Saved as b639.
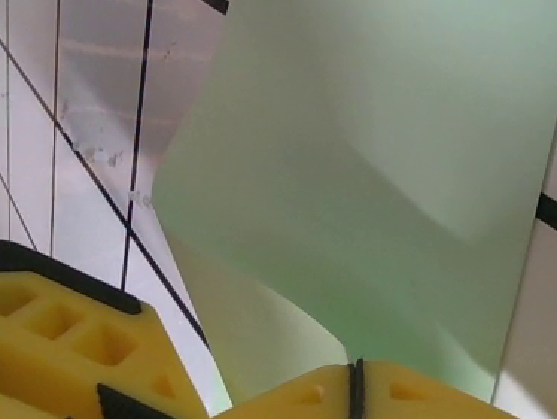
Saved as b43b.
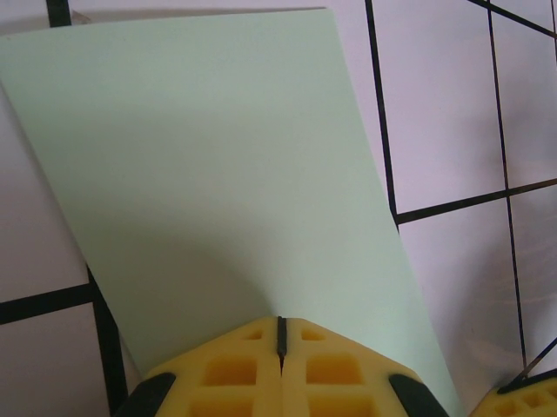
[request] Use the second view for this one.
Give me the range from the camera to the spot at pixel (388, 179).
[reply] 0.128 meters
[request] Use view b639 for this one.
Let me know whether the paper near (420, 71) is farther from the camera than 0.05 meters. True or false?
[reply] true
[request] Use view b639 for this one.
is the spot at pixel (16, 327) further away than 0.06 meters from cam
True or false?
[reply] true
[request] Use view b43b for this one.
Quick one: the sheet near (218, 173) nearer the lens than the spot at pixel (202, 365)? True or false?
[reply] false
